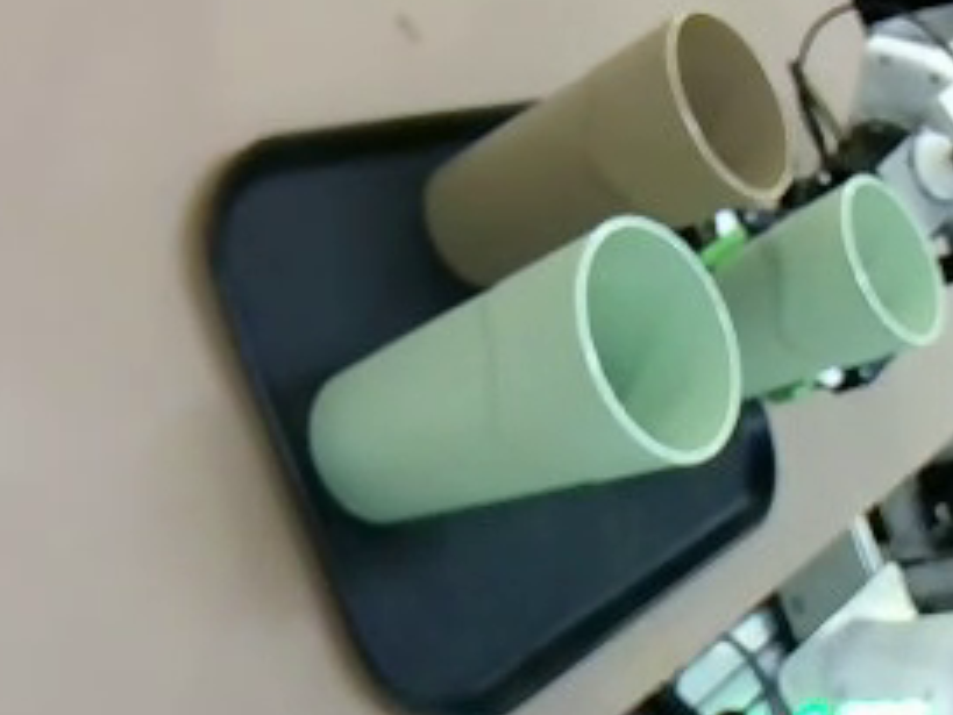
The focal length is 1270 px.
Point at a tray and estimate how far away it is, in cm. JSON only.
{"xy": [469, 608], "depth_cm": 54.9}
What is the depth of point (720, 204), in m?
0.52
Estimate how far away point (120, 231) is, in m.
0.45
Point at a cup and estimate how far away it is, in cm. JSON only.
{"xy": [671, 130], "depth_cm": 49.6}
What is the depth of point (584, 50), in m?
0.72
